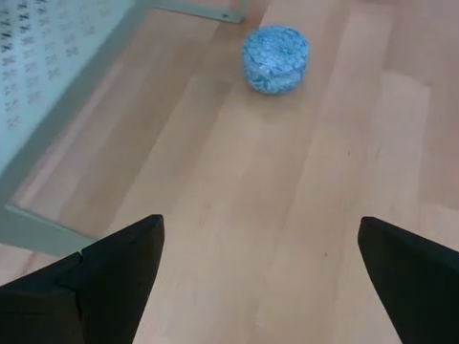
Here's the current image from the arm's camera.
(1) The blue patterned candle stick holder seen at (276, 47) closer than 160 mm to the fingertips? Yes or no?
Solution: no
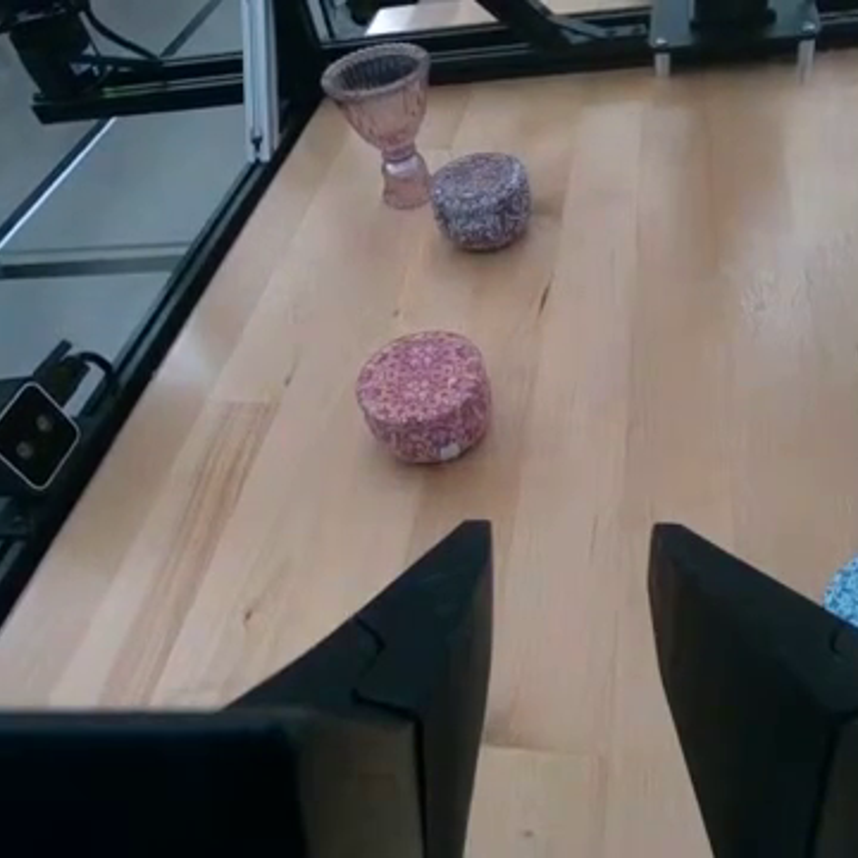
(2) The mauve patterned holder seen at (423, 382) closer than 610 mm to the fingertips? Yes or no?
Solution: yes
